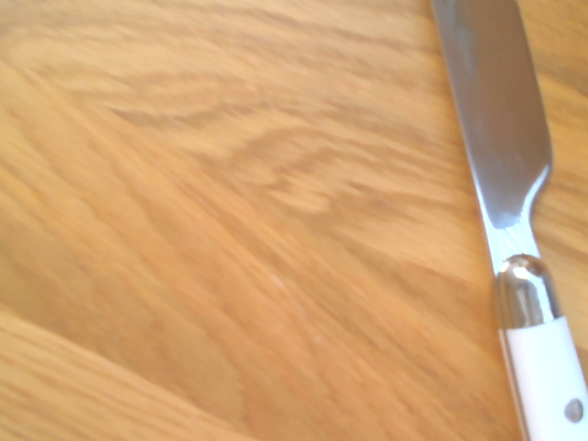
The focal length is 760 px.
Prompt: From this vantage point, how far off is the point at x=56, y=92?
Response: 15.4 centimeters.

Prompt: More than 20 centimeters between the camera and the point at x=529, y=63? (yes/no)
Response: No.

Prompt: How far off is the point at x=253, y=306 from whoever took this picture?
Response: 15.3 centimeters.

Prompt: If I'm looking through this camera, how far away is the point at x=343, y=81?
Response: 14.9 centimeters.

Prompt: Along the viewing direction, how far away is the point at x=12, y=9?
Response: 15.4 centimeters.

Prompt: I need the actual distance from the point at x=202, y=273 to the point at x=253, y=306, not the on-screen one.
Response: 1.2 centimeters.

